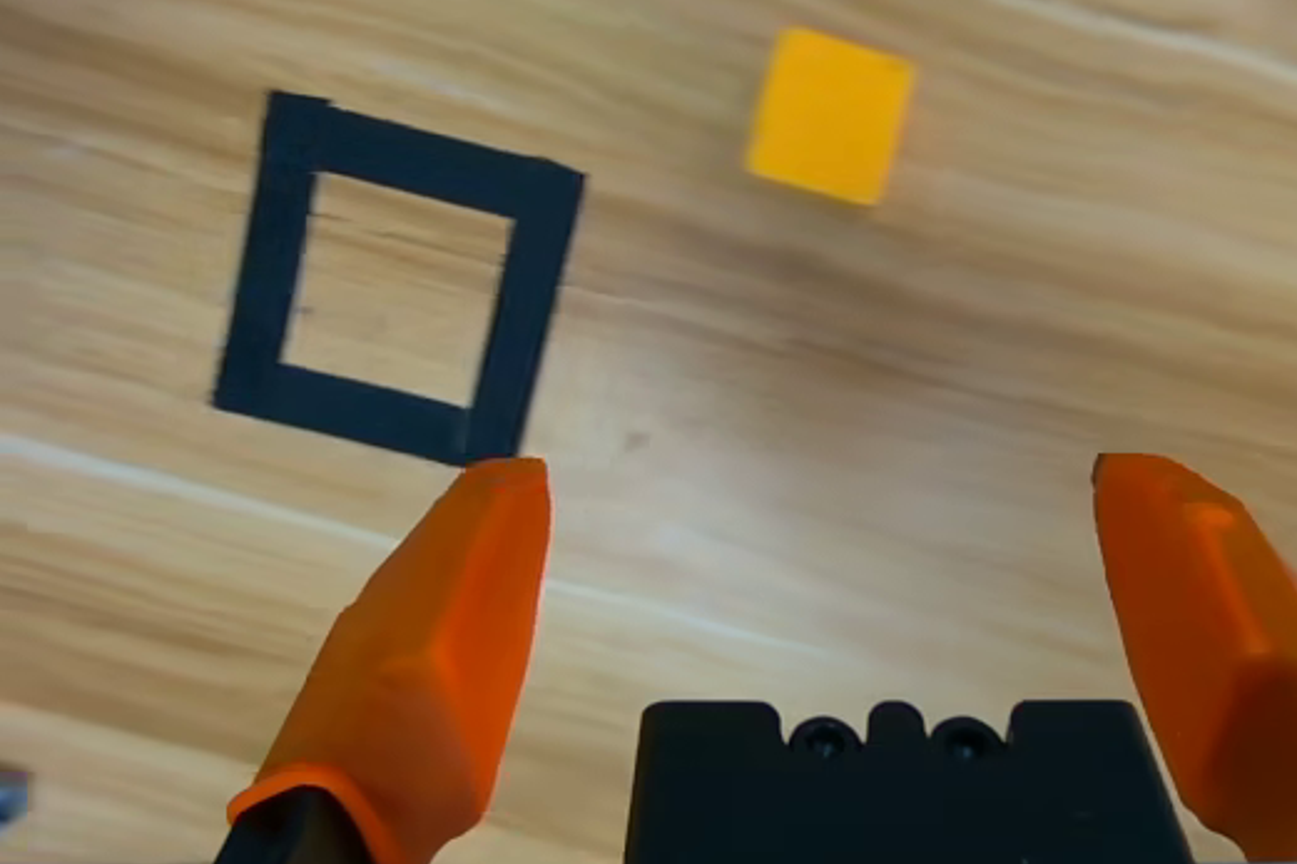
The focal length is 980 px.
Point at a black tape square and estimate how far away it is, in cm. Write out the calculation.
Pixel: (312, 138)
Opposite edges: (244, 247), (549, 321)
Apparent span = sqrt((549 - 244)^2 + (321 - 247)^2) = 314 px
Actual span: about 10.0 cm
Distance = focal length * actual span / apparent span = 980 * 10.0 / 314 = 31.2 cm
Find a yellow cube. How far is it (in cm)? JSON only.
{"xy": [830, 113], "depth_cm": 27.0}
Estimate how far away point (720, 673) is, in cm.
32.8
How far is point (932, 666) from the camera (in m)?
0.327
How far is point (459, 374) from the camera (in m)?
0.313
